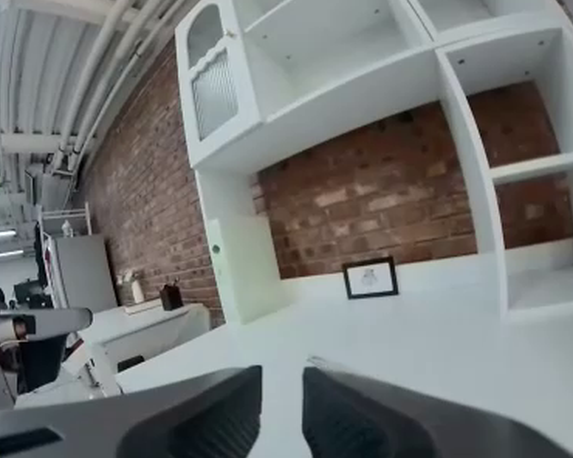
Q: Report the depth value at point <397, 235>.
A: 0.7 metres from the camera.
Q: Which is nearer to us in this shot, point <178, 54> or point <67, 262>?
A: Looks like point <178, 54>.
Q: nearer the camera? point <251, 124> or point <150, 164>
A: Pretty sure it's point <251, 124>.
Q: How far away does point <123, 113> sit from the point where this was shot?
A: Maybe 1.8 metres.
